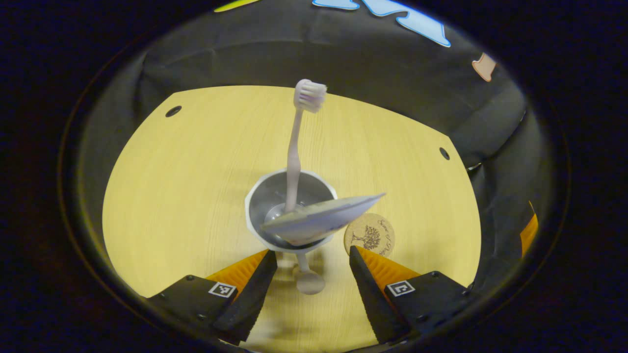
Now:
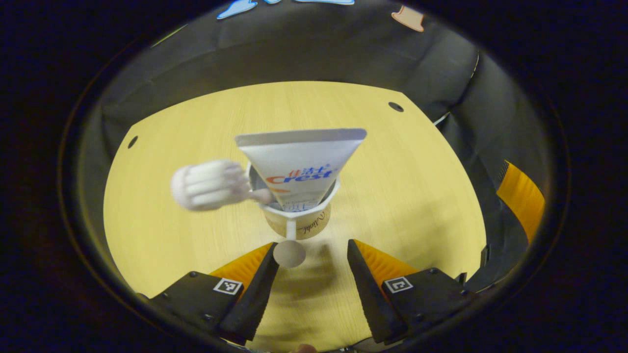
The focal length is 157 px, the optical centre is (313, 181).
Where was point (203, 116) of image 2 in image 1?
[275, 112]
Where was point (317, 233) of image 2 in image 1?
hidden
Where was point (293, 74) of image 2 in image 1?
[368, 96]
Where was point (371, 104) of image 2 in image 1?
[426, 145]
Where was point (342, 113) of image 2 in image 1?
[407, 150]
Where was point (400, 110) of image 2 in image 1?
[447, 157]
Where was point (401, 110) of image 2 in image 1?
[448, 157]
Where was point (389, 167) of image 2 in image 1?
[434, 209]
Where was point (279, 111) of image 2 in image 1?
[358, 134]
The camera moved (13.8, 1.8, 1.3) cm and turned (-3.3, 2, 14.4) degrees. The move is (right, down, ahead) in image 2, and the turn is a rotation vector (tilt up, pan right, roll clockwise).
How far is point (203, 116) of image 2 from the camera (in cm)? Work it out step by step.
Same point in image 1: (275, 112)
Lens distortion: too large to triangulate
Depth ≈ 30.2 cm
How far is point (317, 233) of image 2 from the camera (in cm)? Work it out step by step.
Same point in image 1: hidden, so can't triangulate
Depth ≈ 21.8 cm
